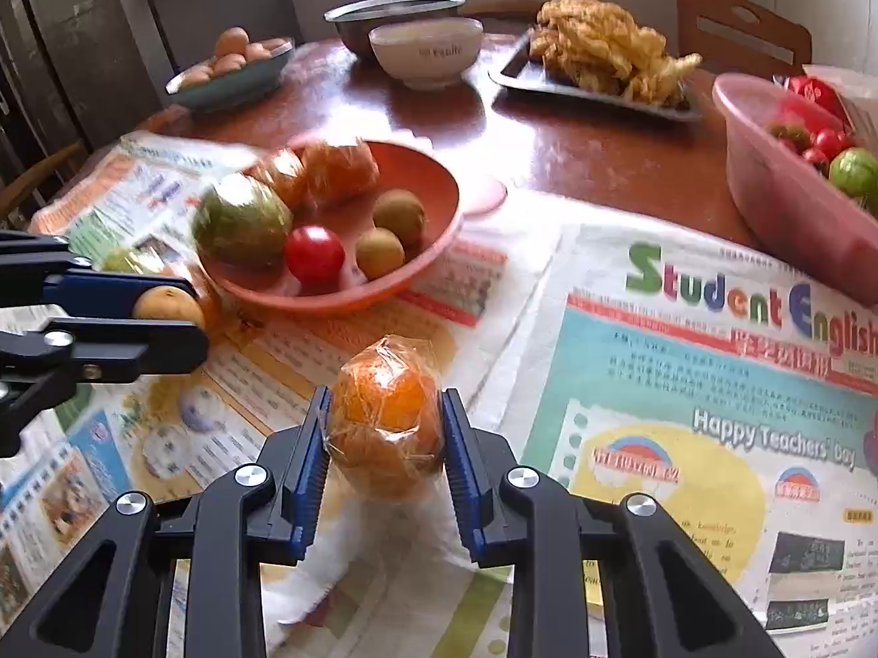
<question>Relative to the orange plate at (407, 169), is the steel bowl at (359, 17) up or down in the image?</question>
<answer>Up</answer>
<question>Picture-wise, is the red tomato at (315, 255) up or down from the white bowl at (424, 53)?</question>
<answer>Down</answer>
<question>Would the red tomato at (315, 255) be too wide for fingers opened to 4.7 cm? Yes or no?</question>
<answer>No</answer>
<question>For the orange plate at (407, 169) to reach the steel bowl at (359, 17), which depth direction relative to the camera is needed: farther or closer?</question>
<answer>Farther</answer>
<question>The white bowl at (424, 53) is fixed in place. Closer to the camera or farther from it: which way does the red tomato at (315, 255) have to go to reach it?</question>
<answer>Farther</answer>
